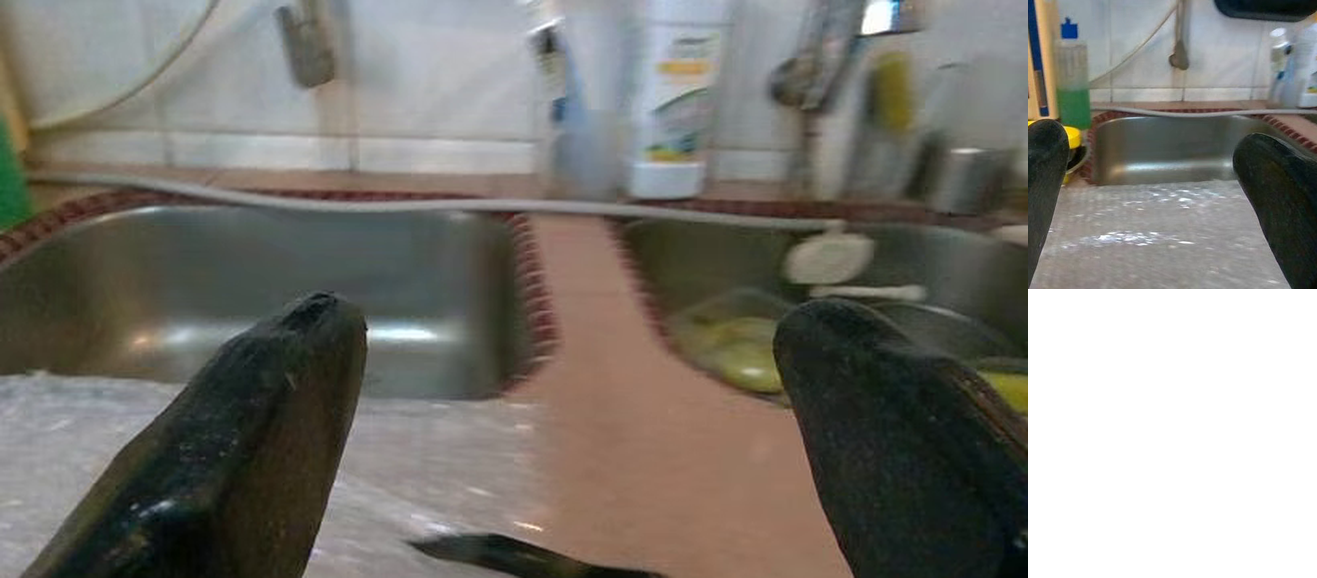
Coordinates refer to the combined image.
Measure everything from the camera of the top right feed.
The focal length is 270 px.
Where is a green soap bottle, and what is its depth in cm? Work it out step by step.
Pixel: (1073, 77)
Edges: (1057, 75), (1087, 73)
Apparent span = sqrt((1087 - 1057)^2 + (75 - 73)^2) = 30 px
Actual span ≈ 5.6 cm
Distance from the camera = focal length * actual span / apparent span = 270 * 5.6 / 30 = 50.4 cm
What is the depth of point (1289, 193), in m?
0.072
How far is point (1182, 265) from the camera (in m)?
0.227
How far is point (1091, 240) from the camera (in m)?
0.255
